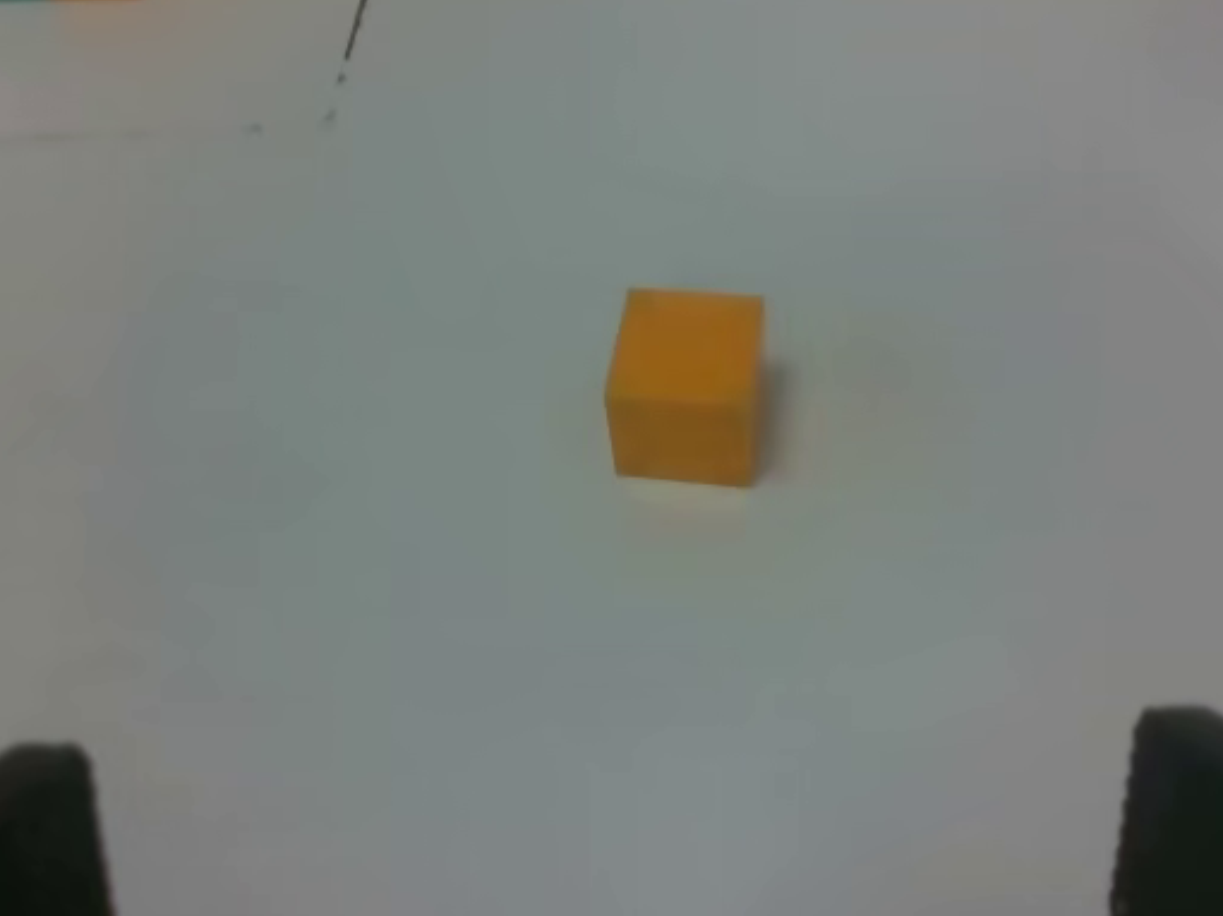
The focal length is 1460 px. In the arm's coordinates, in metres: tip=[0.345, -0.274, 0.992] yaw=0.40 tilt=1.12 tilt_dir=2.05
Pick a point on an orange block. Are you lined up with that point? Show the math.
Orange block: at (684, 377)
Where the gripper would land if lowered vertically: below the image
Gap right in the image ≈ 0.015 m
Gap up in the image ≈ 0.214 m
Image right, in the arm's axes = (cos(yaw), sin(yaw)) = (cos(0.40), sin(0.40)) = (0.921, 0.389)
Image up, in the arm's axes = (-sin(yaw), cos(yaw)) = (-0.389, 0.921)
Move = gap right × image right + gap up × image up = 0.015 × (0.921, 0.389) + 0.214 × (-0.389, 0.921) = (-0.069, 0.203) m
Goal = tip + move = (0.345, -0.274) + (-0.069, 0.203) = (0.276, -0.071) m
Length of the move = √((-0.069)² + 0.203²) = 0.214 m
Lined up (within 0.02 m)? 0.214 ≥ 0.02, so no
